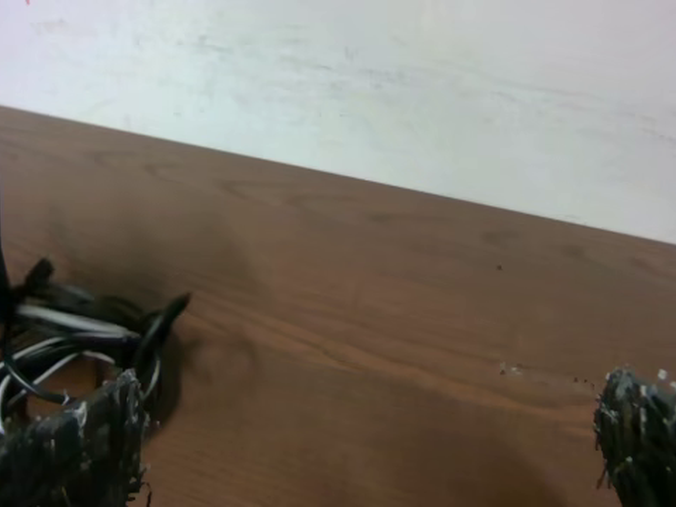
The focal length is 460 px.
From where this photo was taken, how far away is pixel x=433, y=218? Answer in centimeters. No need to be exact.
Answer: That's 54 cm.
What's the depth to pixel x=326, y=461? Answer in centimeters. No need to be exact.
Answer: 27 cm, roughly.
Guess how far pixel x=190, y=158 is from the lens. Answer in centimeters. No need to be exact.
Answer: Looks like 63 cm.
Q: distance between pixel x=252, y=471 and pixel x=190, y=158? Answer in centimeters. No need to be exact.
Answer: Best guess: 48 cm.
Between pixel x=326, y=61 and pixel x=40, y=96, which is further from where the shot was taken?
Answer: Pixel x=40, y=96, I'd say.
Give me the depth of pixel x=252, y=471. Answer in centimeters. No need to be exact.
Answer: 26 cm.
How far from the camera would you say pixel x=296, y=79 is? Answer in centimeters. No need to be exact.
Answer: Roughly 59 cm.
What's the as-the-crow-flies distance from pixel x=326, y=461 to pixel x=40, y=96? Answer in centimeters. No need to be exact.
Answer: Just about 75 cm.
